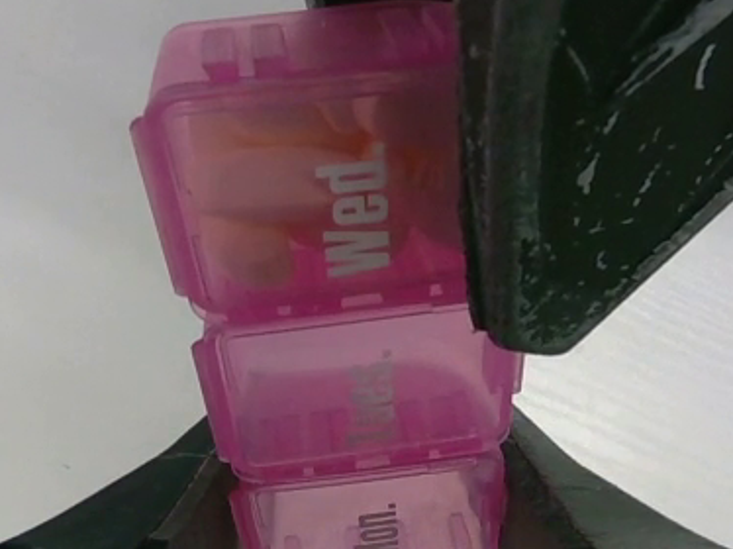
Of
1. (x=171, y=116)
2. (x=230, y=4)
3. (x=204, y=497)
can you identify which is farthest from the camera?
(x=230, y=4)

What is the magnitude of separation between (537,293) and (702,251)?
19.1 cm

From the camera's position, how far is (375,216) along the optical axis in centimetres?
8.0

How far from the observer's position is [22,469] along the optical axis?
256 mm

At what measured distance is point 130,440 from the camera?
0.832 feet

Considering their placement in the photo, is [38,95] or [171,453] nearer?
[171,453]

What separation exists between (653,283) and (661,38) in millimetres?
202

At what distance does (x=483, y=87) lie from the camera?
0.190ft

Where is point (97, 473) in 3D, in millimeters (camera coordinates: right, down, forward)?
(-91, 67, 255)

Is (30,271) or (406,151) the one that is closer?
(406,151)

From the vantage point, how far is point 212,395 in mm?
93

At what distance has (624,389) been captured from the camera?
24.5cm

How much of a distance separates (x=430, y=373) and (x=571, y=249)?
30 millimetres

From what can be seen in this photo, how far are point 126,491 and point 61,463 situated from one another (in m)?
0.181

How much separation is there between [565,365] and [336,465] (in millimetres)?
161

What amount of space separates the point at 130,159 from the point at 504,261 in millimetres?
202

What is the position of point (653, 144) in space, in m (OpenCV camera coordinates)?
(0.024, -0.011, 0.064)

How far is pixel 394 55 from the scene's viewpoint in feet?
0.250

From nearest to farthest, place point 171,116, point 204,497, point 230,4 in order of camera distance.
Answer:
1. point 171,116
2. point 204,497
3. point 230,4

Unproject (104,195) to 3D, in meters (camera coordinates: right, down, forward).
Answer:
(-0.085, -0.025, 0.249)

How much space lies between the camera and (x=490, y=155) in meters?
0.061

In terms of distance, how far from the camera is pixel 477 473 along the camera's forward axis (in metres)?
0.107
